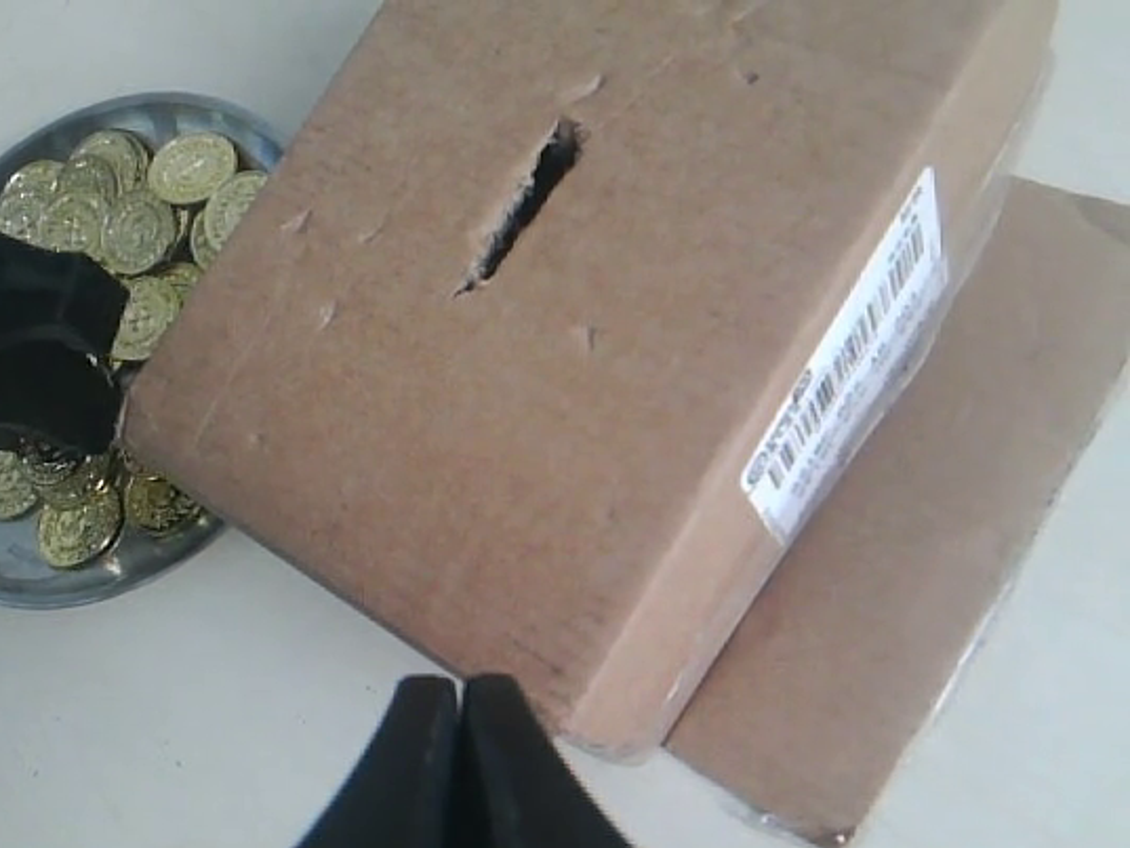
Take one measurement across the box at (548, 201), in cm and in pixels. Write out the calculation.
True span ≈ 15.2 cm
Edge pixels: (345, 68), (873, 414)
Span in pixels = √((873 - 345)² + (414 - 68)²) = 631 px
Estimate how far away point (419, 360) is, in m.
0.224
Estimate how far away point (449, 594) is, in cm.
20.4
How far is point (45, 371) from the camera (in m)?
0.300
